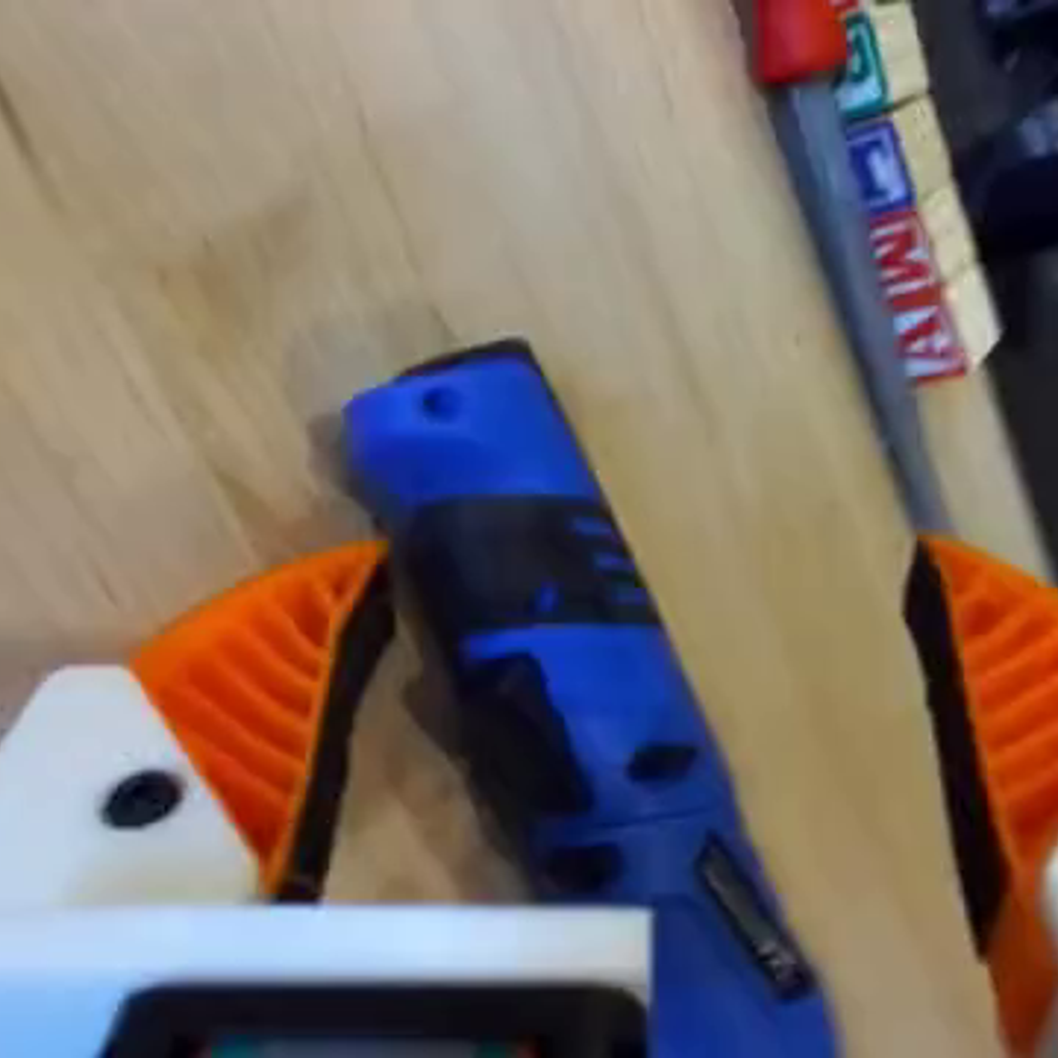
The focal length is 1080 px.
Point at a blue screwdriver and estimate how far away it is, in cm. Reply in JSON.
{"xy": [524, 648], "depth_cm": 19.7}
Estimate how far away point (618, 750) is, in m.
0.203
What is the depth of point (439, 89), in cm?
23.2
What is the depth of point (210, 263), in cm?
19.1
